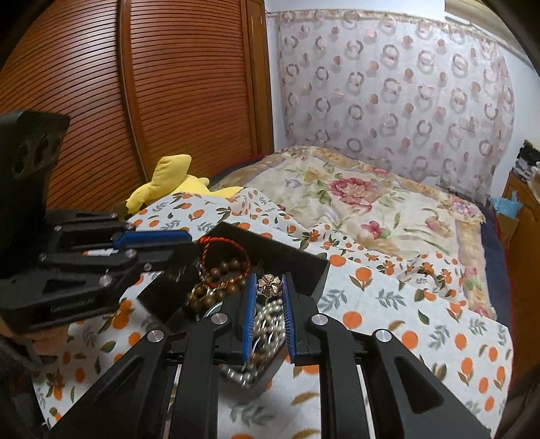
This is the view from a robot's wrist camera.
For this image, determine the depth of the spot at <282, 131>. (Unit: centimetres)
211
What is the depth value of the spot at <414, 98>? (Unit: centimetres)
114
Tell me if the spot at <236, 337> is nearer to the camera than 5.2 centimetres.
nope
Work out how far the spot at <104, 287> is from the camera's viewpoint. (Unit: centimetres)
7
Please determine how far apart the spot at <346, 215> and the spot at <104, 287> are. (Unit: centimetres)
80
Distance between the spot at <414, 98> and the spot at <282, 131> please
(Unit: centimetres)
143
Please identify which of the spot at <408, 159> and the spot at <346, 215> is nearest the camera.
spot at <346, 215>
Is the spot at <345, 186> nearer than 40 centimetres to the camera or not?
nope
